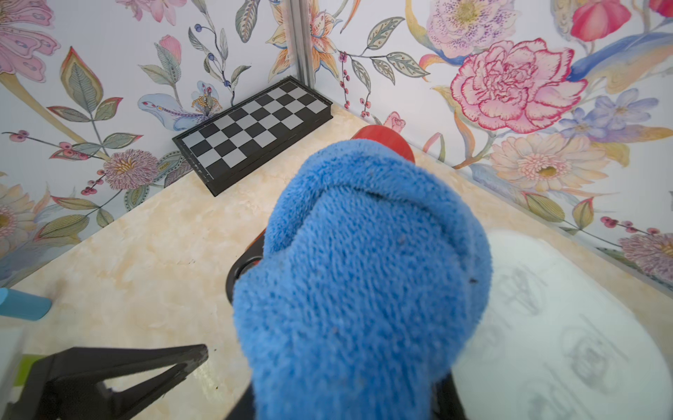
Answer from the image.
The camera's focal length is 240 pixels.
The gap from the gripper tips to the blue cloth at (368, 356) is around 4.7 cm.
